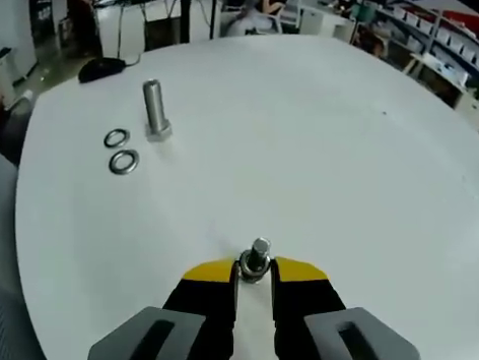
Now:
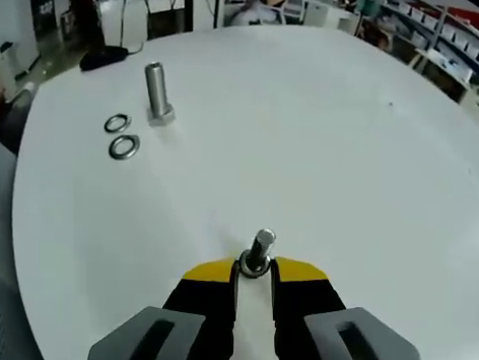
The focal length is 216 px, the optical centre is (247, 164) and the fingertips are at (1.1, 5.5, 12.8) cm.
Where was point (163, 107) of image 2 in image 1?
[161, 123]
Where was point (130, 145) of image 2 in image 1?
[129, 160]
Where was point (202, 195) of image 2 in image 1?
[200, 208]
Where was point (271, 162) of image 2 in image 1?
[267, 174]
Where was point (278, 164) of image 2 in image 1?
[274, 175]
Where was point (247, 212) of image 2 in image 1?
[243, 221]
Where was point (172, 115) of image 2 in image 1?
[169, 130]
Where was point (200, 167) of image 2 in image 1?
[197, 181]
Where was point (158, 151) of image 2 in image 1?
[157, 166]
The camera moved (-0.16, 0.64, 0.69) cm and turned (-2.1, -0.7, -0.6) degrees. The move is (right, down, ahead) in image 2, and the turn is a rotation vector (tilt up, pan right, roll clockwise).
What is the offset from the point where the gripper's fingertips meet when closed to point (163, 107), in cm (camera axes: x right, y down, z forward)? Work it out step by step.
In image 1: (161, 123)
Lens distortion: small
With the camera's turn undone = (161, 123) rotated by (2.1, 0.7, 0.6) degrees = (164, 114)
Parallax in y = 114 − 107 = 7 px, too small to triangulate
Depth by eye ≈ 21.7 cm
Right of the camera ≈ -9.1 cm
Down from the camera ≈ -6.2 cm
Offset = (right, down, depth) − fingertips = (-9.1, -6.2, 21.7) − (1.1, 5.5, 12.8) = (-10.2, -11.7, 8.9) cm
Between the fingers? no
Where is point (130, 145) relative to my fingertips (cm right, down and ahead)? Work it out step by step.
In image 1: (129, 160)
Lens distortion: too large to triangulate
Depth by eye ≈ 20.1 cm
Right of the camera ≈ -12.3 cm
Down from the camera ≈ -2.0 cm
Offset = (right, down, depth) − fingertips = (-12.3, -2.0, 20.1) − (1.1, 5.5, 12.8) = (-13.4, -7.5, 7.3) cm
Between the fingers? no
